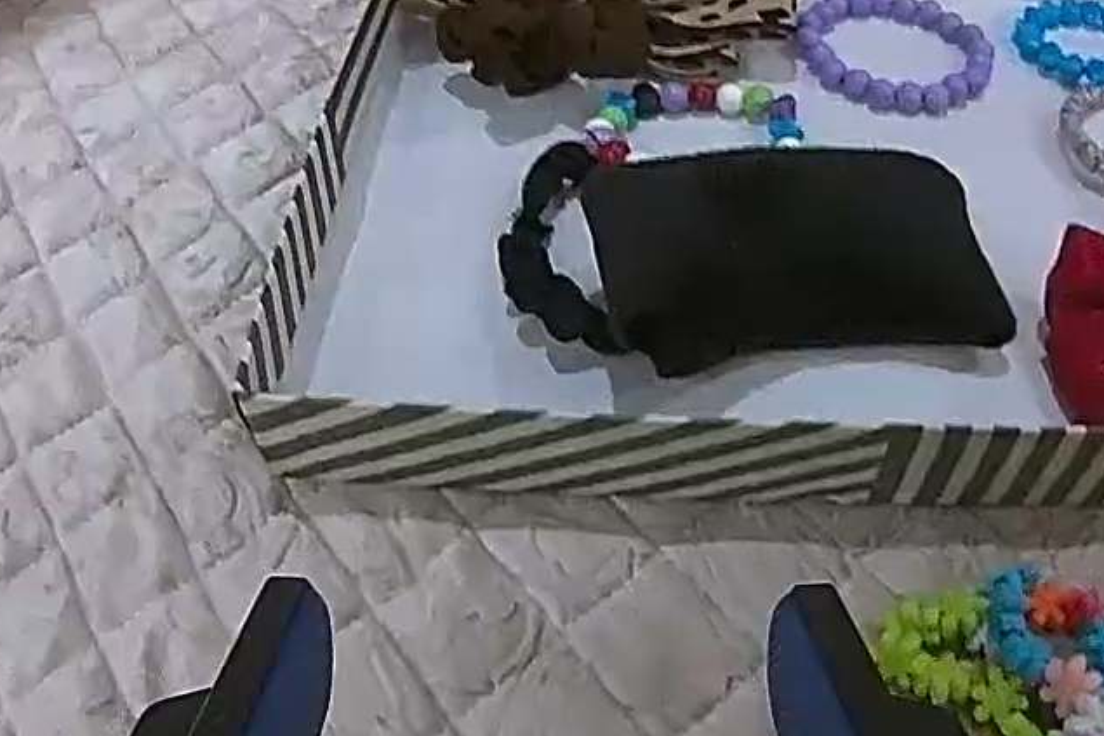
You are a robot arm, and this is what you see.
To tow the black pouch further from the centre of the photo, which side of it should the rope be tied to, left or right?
Right
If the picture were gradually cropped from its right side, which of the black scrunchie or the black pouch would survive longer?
The black scrunchie
